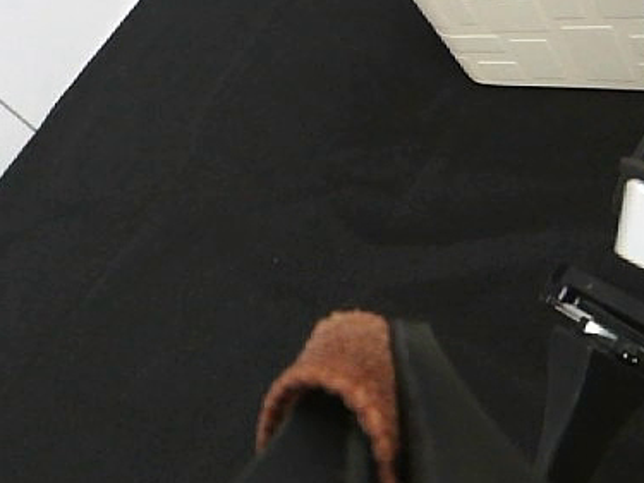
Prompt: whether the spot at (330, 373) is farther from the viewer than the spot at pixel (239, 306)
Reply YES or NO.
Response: NO

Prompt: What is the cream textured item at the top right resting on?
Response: The black cloth-like surface

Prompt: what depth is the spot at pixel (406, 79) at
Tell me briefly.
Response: Somewhere near 0.787 meters.

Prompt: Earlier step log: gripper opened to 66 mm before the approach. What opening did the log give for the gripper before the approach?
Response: 66 mm

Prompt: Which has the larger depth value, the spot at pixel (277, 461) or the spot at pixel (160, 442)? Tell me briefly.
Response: The spot at pixel (160, 442) is the farther one.

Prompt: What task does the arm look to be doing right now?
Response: Unclear, no object is clearly being handled

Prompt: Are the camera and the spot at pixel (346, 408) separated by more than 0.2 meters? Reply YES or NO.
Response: NO

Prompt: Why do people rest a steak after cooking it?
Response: Resting lets the juices settle so less runs out when you cut it.

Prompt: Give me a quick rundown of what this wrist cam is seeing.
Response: The view is mostly a dark, slightly wrinkled surface, with a white area showing at the top left. A pale item with a raised rectangular pattern is partly in frame at the top right. Blurry black parts, one with a rough orange-brown covering, sit along the bottom and right edges.

